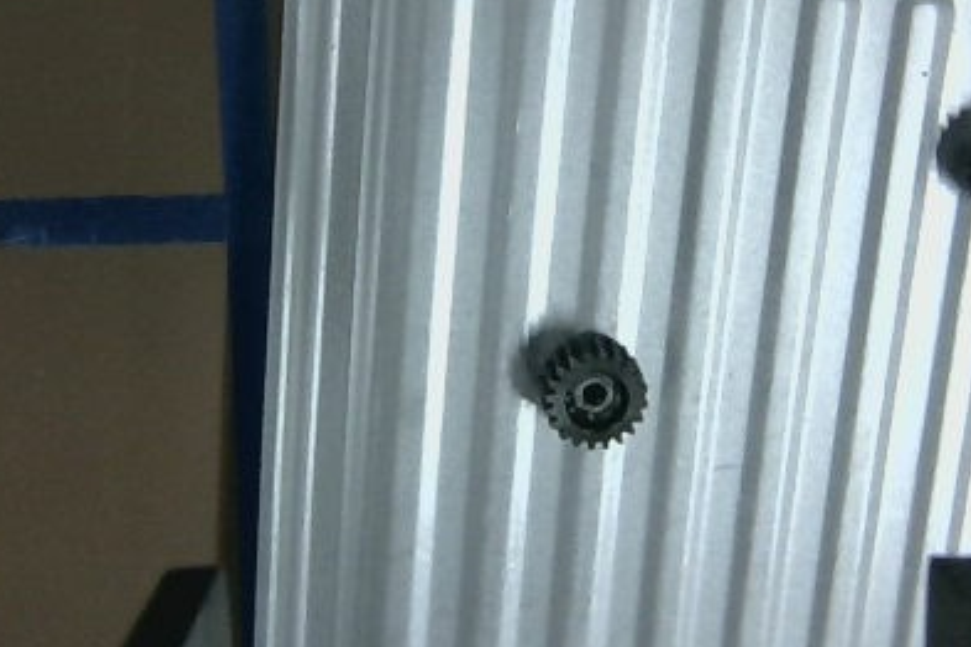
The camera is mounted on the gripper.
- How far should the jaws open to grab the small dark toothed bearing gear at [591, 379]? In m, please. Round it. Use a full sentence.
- Side to side, the width of the small dark toothed bearing gear at [591, 379] is about 0.02m.
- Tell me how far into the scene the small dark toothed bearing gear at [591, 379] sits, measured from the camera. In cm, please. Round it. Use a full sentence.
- In camera coordinates, the small dark toothed bearing gear at [591, 379] has a depth of 23cm.
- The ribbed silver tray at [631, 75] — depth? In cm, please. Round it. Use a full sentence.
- The distance between the lens and the ribbed silver tray at [631, 75] is 23cm.
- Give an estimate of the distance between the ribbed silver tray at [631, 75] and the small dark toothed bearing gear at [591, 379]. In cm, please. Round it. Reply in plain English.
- Straight-line distance, the ribbed silver tray at [631, 75] to the small dark toothed bearing gear at [591, 379]: 6cm.
